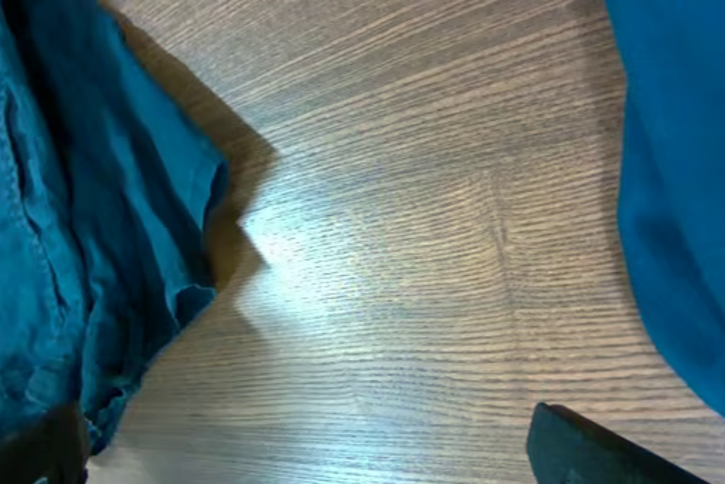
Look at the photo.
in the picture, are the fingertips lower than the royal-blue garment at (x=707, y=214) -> Yes
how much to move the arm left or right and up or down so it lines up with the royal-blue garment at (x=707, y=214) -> Right 11.1 cm / up 2.7 cm
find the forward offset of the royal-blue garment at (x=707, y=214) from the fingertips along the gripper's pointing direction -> 5.3 cm
